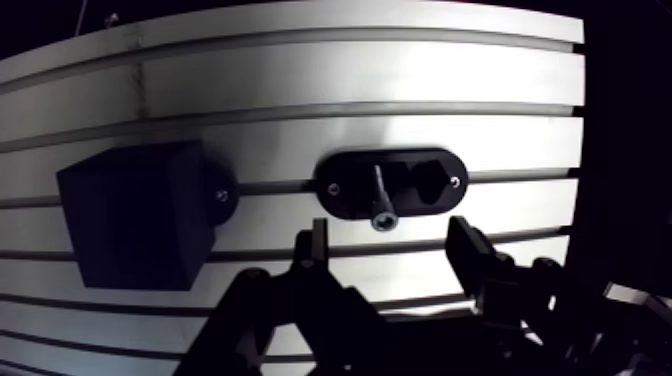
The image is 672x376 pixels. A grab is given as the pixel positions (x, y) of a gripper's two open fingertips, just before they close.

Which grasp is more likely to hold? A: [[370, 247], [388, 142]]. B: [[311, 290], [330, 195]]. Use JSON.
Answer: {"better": "A", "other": "misses"}

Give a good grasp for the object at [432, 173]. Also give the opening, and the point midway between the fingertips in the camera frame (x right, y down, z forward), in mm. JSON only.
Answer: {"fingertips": [[372, 249], [449, 132]], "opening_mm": 89, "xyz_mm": [56, 0, 235]}

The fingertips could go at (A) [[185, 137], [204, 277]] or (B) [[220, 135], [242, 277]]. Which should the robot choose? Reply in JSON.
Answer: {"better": "A", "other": "misses"}

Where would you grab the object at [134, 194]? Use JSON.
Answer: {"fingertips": [[179, 138], [205, 276]]}

